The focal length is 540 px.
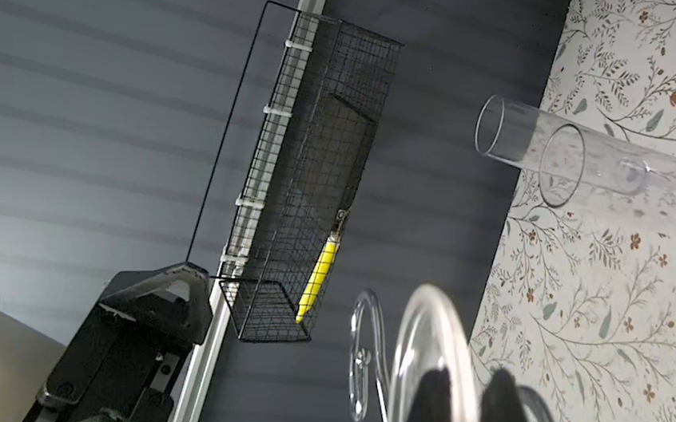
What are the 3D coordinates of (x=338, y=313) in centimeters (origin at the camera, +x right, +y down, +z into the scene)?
(1.0, 14.0, 89.6)

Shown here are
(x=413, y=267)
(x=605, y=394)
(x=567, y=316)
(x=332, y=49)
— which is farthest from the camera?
(x=413, y=267)

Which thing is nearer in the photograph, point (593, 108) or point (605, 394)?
point (605, 394)

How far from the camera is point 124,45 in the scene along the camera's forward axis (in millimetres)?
746

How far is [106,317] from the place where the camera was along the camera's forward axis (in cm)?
38.9

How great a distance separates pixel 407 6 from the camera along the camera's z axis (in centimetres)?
76.3

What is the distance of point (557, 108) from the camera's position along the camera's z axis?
72.8 centimetres

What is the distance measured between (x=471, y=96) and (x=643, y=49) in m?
0.299

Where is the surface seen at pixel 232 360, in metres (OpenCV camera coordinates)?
(-0.138, 0.191, 0.892)

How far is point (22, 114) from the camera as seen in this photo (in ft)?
2.495

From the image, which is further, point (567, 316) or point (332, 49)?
point (332, 49)

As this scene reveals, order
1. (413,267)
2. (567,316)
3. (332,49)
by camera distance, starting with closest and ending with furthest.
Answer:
(567,316)
(332,49)
(413,267)

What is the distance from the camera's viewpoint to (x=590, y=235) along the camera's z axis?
0.613 meters

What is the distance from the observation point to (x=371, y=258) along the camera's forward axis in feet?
2.876

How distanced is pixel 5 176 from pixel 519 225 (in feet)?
2.183

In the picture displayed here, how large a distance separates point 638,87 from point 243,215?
0.544 metres

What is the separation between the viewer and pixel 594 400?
569mm

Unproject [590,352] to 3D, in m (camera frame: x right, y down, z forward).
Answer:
(0.278, 0.147, 0.583)

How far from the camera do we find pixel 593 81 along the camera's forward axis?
65.2cm

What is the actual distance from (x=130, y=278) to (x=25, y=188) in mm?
487

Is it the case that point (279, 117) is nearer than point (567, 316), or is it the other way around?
point (567, 316)

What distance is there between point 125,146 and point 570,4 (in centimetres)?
67.8

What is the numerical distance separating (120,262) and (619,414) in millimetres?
644
